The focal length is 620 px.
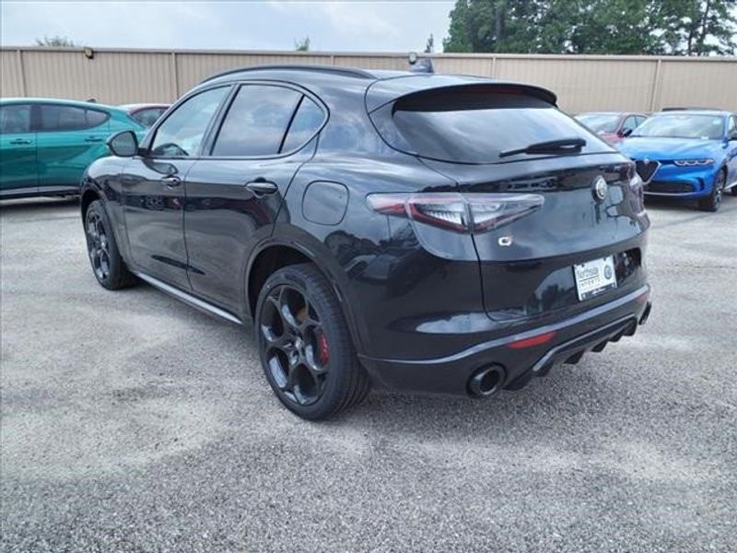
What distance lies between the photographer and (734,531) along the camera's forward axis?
2184 millimetres

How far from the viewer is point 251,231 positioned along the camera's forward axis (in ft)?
9.99

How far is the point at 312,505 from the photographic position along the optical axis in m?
2.35

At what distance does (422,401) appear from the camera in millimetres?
3158

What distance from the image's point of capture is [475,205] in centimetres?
230

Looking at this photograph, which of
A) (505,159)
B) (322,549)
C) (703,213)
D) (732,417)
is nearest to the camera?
(322,549)

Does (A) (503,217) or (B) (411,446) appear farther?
(B) (411,446)

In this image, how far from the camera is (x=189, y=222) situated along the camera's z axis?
358 centimetres

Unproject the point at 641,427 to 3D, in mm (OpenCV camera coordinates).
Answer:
(1285, 708, 2893)

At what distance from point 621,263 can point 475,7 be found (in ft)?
194

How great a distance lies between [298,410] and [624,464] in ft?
4.83

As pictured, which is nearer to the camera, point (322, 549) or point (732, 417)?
point (322, 549)

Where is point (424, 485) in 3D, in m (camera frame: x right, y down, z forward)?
(0.22, 0.84, 2.47)

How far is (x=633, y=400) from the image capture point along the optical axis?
10.3 ft

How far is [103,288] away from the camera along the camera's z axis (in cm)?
516

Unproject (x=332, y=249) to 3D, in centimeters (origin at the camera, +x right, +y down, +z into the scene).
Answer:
(-15, -11, 256)

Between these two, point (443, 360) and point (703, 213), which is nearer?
point (443, 360)

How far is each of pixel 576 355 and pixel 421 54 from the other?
18731mm

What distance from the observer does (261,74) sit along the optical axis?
3.45 metres

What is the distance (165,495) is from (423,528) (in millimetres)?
1017

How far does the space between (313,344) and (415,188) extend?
933mm

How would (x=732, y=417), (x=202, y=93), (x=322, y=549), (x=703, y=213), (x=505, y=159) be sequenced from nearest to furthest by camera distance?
(x=322, y=549)
(x=505, y=159)
(x=732, y=417)
(x=202, y=93)
(x=703, y=213)

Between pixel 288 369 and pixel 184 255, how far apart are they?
1.15m
